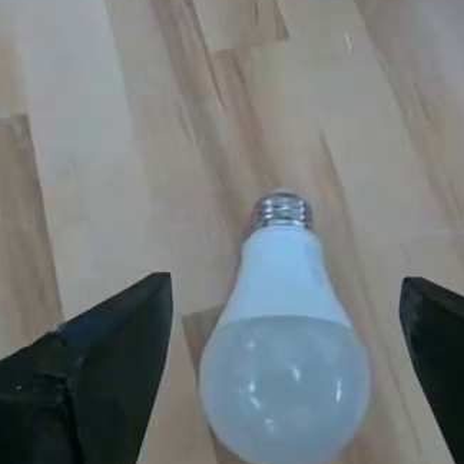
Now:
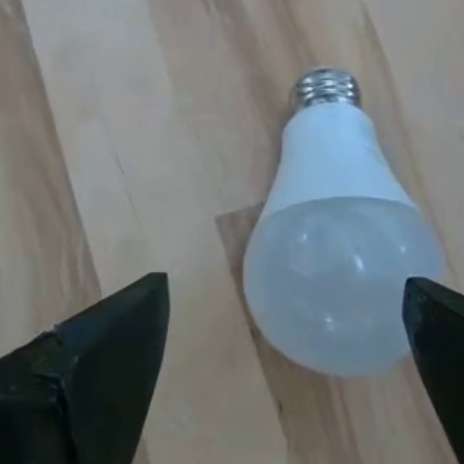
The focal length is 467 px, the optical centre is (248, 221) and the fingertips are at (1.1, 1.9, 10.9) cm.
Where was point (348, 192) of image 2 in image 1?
[293, 311]
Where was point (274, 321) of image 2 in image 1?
[225, 421]
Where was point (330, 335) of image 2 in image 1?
[272, 435]
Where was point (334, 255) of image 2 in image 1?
[276, 363]
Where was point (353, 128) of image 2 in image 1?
[302, 251]
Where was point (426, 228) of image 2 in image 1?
[358, 346]
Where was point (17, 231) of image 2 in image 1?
[5, 321]
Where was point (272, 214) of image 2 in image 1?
[228, 323]
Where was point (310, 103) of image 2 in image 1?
[267, 224]
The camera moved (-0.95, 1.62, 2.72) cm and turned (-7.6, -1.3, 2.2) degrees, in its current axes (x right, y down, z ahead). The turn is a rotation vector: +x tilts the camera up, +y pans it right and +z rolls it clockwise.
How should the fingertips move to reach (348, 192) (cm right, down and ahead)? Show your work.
In image 1: (293, 311)
Lens distortion: small
Without the rotation = (293, 311) rotated by (7.6, 1.3, -2.2) degrees = (305, 246)
Disparity in y = 246 − 192 = 54 px
Pixels from centre = 246 − 221 = 25 px
Depth = (focal length × move down − pixels from centre × move ahead) ÷ disparity = (467 × 1.62 − 25 × 2.72) ÷ 54 = (756.54 − 68) ÷ 54 = 688.54 ÷ 54 = 12.8 cm
Right of the camera = (x − centre x) × depth ÷ focal length = (348 − 248) × 12.8 ÷ 467 = 2.7 cm
Down from the camera = (y − centre y) × depth ÷ focal length = (192 − 221) × 12.8 ÷ 467 = -0.8 cm
Offset = (right, down, depth) − fingertips = (2.7, -0.8, 12.8) − (1.1, 1.9, 10.9) = (1.6, -2.7, 1.9) cm
Would the fingertips close on that exact spot? no
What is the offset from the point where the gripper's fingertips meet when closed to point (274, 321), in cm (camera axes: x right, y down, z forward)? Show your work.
In image 1: (225, 421)
Lens distortion: small
Without the rotation = (225, 421) rotated by (7.6, 1.3, -2.2) degrees = (243, 352)
Disparity in x = 243 − 274 = -31 px
Pixels from centre = 243 − 248 = -5 px
Depth = (focal length × move right − pixels from centre × move ahead) ÷ disparity = (467 × (-0.95) − (-5) × 2.72) ÷ (-31) = (-443.65 − (-13.6)) ÷ (-31) = -430.05 ÷ (-31) = 13.9 cm
Right of the camera = (x − centre x) × depth ÷ focal length = (274 − 248) × 13.9 ÷ 467 = 0.8 cm
Down from the camera = (y − centre y) × depth ÷ focal length = (321 − 221) × 13.9 ÷ 467 = 3.0 cm
Offset = (right, down, depth) − fingertips = (0.8, 3.0, 13.9) − (1.1, 1.9, 10.9) = (-0.3, 1.1, 3.0) cm
Would the fingertips close on that exact spot? no
